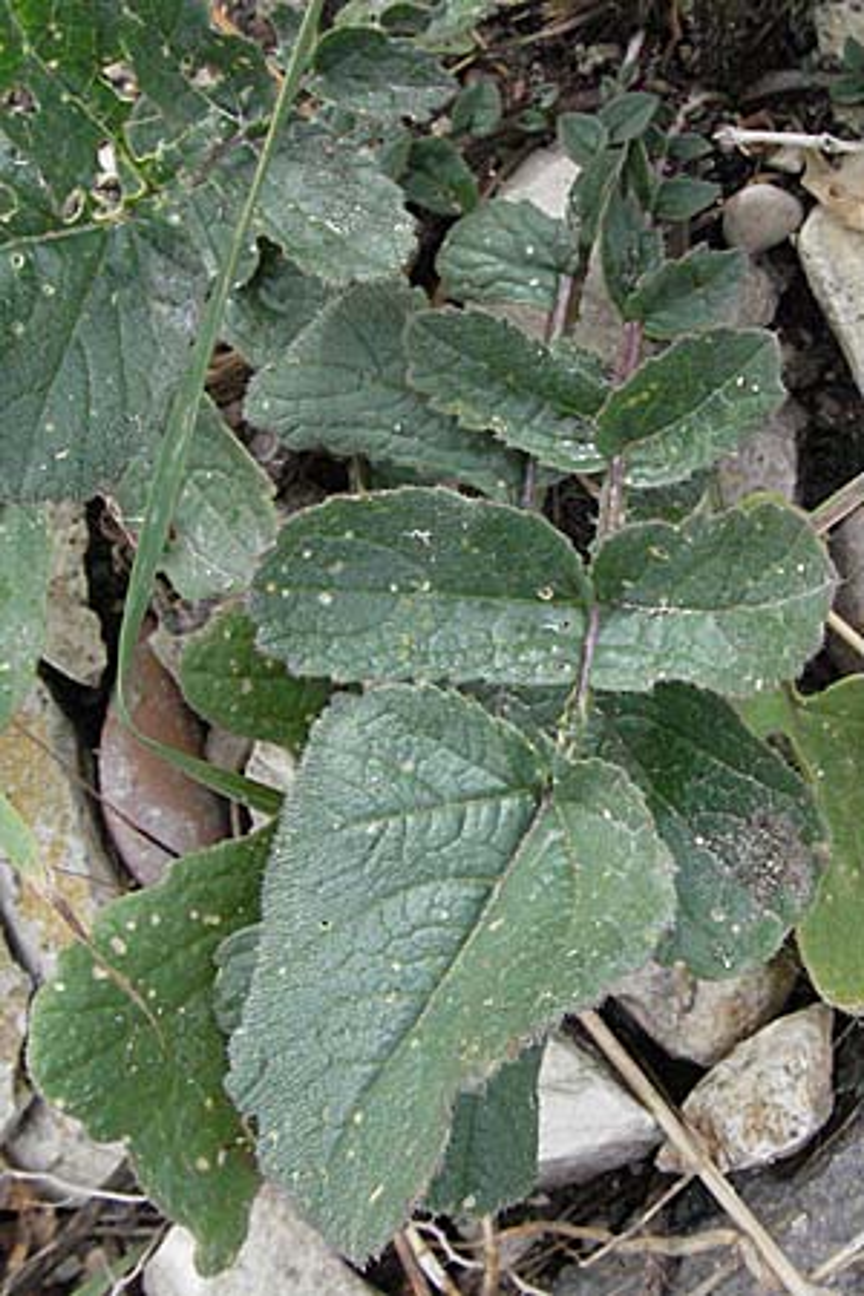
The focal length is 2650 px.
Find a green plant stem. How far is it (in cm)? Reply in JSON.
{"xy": [603, 531], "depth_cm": 43.9}
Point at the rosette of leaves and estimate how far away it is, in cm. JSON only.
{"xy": [491, 681], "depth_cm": 41.7}
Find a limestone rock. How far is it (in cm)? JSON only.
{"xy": [73, 600], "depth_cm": 53.3}
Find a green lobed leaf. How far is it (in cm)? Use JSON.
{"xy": [427, 940], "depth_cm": 38.8}
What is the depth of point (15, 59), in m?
0.41
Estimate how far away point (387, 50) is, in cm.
42.8
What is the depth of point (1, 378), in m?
0.41
